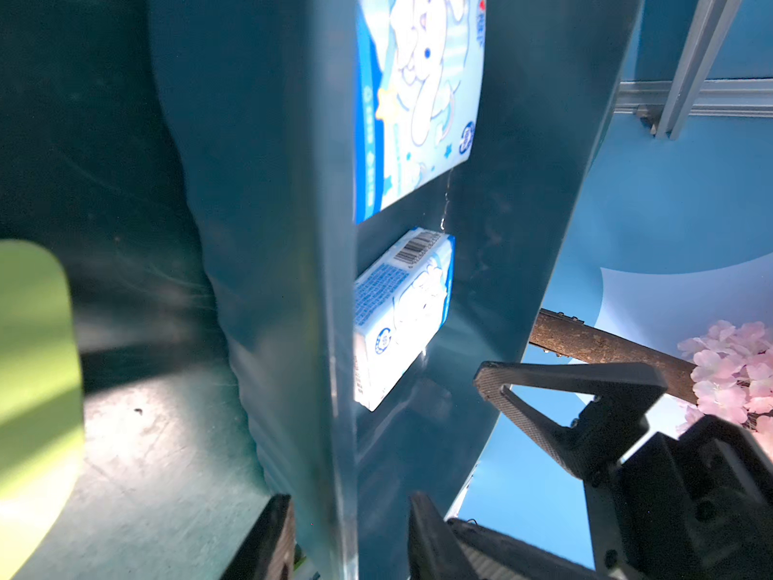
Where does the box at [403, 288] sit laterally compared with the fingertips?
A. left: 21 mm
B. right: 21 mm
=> B
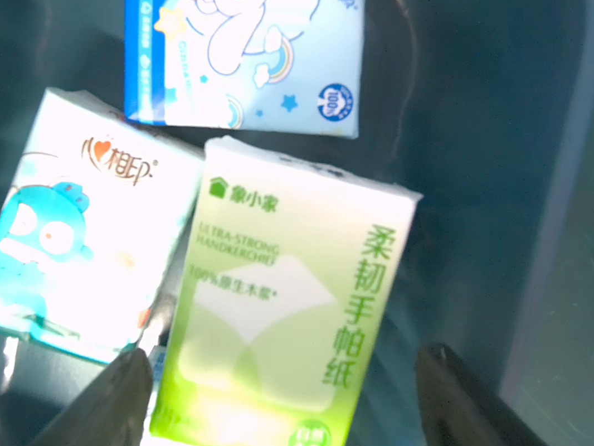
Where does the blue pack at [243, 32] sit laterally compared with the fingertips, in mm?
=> Left: 14 mm.
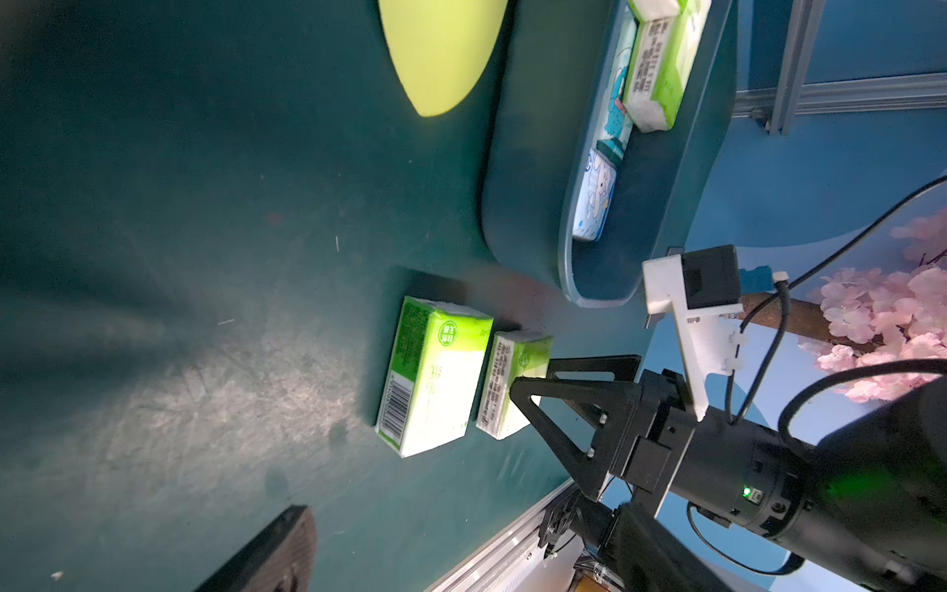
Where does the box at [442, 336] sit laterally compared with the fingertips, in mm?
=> Left: 13 mm.
